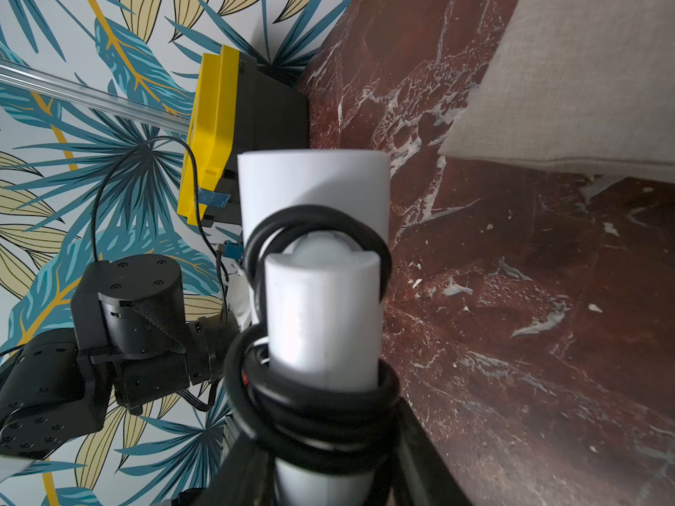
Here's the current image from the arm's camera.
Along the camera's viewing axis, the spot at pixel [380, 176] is 8.5 cm out.
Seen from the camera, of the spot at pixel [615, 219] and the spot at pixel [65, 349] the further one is the spot at pixel [65, 349].
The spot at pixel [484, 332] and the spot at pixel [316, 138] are 38.3 cm apart.
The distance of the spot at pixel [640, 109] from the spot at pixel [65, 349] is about 38.6 cm.
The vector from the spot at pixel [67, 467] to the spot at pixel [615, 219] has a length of 96.3 cm.
